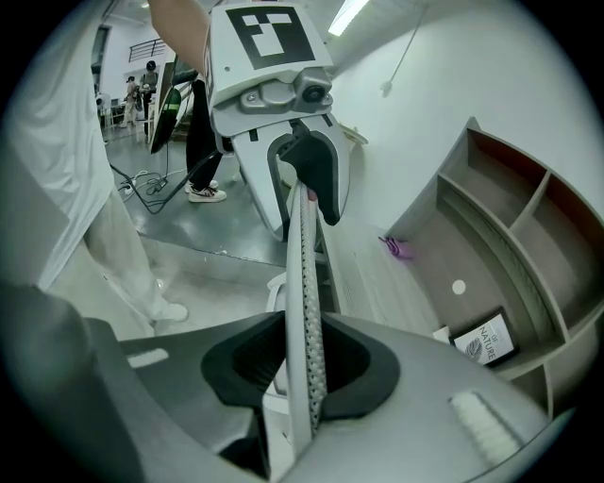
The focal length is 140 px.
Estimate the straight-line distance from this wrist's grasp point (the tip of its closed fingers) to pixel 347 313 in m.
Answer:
0.217

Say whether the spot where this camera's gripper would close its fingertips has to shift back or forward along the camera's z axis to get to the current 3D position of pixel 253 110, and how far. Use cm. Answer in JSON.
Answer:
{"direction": "back", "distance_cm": 2.4}

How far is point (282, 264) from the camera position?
0.882 m

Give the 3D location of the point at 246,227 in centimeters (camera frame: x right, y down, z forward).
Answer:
(-39.0, -8.9, 96.7)

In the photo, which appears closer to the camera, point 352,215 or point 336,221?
point 336,221

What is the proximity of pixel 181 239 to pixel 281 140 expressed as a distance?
0.959 metres

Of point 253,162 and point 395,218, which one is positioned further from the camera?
point 395,218

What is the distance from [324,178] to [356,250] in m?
0.345

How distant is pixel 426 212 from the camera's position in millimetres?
476

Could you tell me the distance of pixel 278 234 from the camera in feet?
0.371

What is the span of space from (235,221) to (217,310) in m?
0.609

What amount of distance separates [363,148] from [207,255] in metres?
1.391

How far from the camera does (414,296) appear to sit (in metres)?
0.382

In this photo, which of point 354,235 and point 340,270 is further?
point 354,235

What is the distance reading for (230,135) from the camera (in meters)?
0.084

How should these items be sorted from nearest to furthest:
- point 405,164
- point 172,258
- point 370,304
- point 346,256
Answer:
point 370,304, point 346,256, point 405,164, point 172,258

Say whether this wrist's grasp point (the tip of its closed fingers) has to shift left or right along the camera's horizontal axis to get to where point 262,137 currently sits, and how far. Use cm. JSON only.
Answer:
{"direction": "left", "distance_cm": 2.3}

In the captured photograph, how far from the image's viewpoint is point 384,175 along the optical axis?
0.776 metres

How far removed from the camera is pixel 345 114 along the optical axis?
1415mm

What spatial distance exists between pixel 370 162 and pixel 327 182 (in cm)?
105.4

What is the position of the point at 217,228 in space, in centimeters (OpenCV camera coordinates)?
(-56.4, -7.8, 87.1)

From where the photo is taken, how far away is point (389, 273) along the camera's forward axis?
0.415 metres

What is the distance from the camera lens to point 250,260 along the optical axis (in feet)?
2.720

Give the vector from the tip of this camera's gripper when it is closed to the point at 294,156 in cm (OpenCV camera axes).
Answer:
(-0.1, -14.6, 3.8)

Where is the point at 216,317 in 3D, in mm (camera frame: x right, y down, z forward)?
(-505, 456, 710)

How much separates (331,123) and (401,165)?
0.822 meters

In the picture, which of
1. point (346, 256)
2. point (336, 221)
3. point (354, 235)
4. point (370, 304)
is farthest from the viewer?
point (354, 235)
